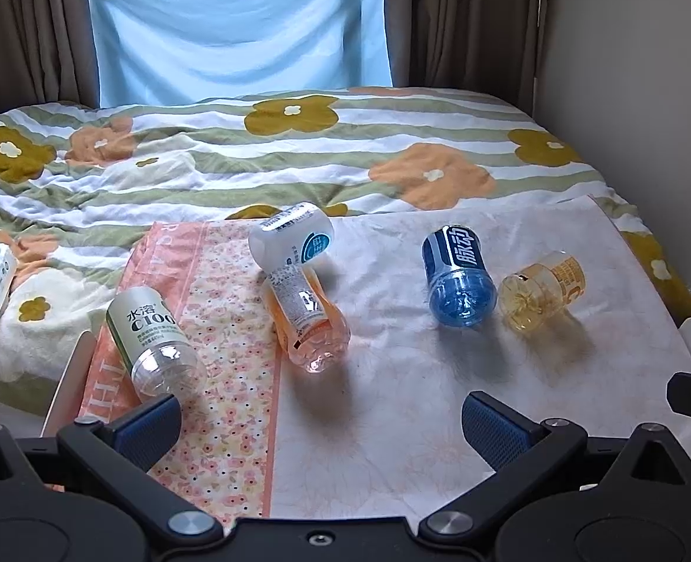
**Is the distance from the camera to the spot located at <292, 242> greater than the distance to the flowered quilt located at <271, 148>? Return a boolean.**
False

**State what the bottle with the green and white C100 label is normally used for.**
Holding a drink

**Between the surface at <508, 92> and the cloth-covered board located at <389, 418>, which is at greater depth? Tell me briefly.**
I'd go with the surface at <508, 92>.

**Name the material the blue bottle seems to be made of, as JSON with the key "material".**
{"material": "plastic"}

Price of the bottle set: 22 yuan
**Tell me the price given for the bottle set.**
The bottle set costs 22 yuan.

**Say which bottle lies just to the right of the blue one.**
The clear yellowish bottle

